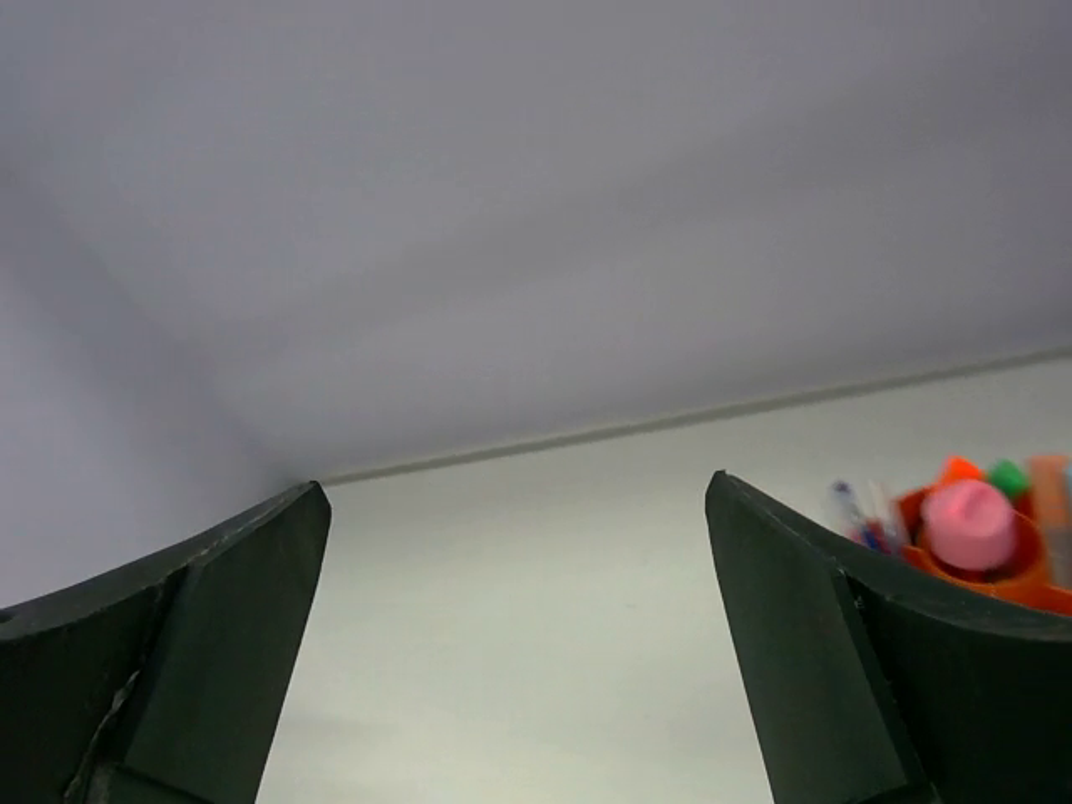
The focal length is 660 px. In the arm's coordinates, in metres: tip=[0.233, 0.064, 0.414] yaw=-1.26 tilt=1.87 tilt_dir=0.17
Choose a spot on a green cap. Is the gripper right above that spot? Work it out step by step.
Green cap: at (1007, 476)
Where the gripper would land: below the image
Offset right in the image ≈ 0.203 m
Offset up in the image ≈ 0.208 m
Image right, in the arm's axes = (cos(yaw), sin(yaw)) = (cos(-1.26), sin(-1.26)) = (0.306, -0.952)
Image up, in the arm's axes = (-sin(yaw), cos(yaw)) = (0.952, 0.306)
Move = offset right × image right + offset up × image up = 0.203 × (0.306, -0.952) + 0.208 × (0.952, 0.306) = (0.260, -0.130) m
Goal = tip + move = (0.233, 0.064) + (0.260, -0.130) = (0.493, -0.066) m
Length of the move = √(0.260² + (-0.130)²) = 0.291 m
Lined up (within 0.02 m)? 0.291 ≥ 0.02, so no
